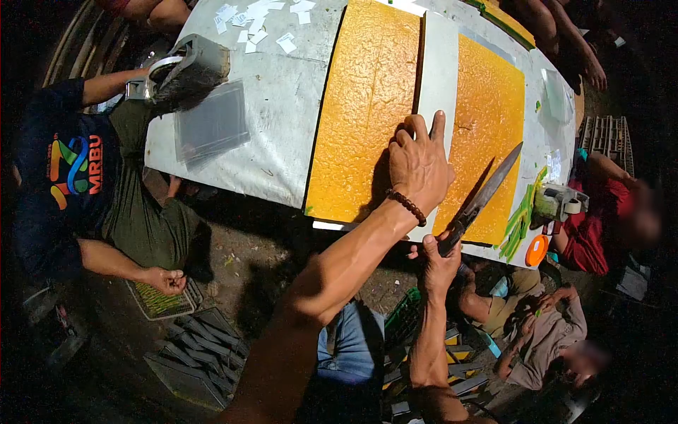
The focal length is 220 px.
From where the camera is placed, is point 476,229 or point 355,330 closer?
point 476,229

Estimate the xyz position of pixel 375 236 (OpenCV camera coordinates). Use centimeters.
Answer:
(3.7, 3.0, 25.1)

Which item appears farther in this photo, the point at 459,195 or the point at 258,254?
the point at 258,254

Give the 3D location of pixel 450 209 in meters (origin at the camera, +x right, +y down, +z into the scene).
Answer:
(0.198, -0.003, 0.370)

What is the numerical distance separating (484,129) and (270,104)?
40.0 cm

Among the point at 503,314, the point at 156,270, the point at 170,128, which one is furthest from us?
the point at 503,314

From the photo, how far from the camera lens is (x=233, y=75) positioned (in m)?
0.295

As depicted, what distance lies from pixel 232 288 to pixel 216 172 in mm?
980

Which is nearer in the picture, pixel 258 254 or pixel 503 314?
pixel 503 314

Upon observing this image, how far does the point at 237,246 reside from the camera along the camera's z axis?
102.3cm

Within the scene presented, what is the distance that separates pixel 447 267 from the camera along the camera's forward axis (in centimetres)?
33.5

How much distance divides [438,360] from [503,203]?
13.61 inches

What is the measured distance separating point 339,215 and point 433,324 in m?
0.263

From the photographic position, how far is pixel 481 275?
118.9 centimetres

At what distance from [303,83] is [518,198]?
536 millimetres

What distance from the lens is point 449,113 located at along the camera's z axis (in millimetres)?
301

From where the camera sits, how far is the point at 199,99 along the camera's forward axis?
0.969ft

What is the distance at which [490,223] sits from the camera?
0.381 meters

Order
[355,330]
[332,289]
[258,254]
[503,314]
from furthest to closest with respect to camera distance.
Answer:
[258,254], [503,314], [355,330], [332,289]

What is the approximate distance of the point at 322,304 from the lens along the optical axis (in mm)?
238

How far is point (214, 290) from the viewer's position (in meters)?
1.044

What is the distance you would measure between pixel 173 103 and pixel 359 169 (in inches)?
15.30

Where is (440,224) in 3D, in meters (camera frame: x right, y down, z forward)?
(0.180, 0.026, 0.377)
